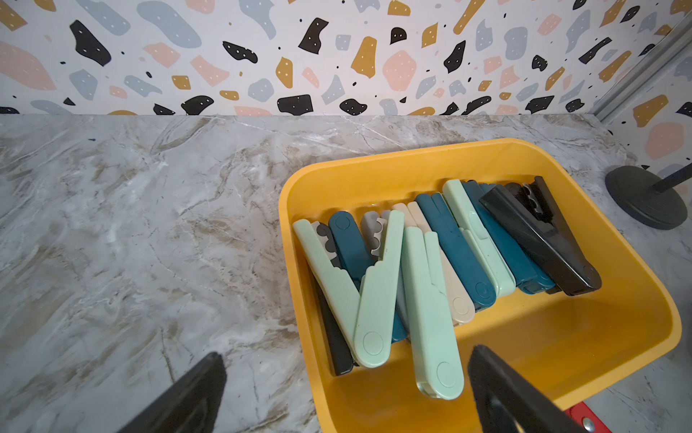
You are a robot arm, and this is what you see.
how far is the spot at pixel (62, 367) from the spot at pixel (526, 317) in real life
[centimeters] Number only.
45
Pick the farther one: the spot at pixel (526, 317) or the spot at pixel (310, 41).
spot at pixel (310, 41)
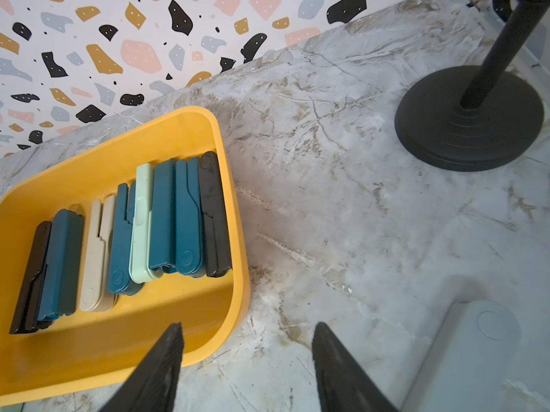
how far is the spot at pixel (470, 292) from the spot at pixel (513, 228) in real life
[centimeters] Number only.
6
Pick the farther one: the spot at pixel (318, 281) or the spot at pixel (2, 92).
spot at pixel (2, 92)
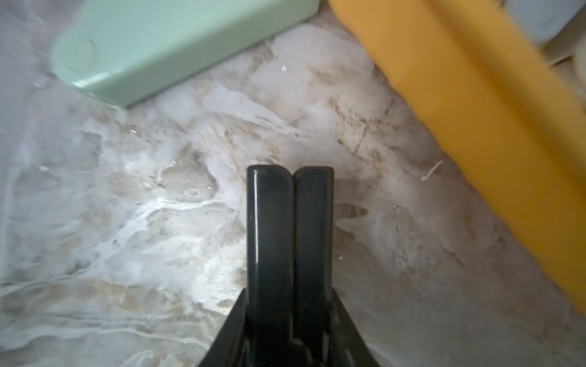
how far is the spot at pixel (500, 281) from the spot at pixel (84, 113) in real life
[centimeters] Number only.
28
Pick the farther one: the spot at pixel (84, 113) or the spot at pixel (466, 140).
spot at pixel (84, 113)
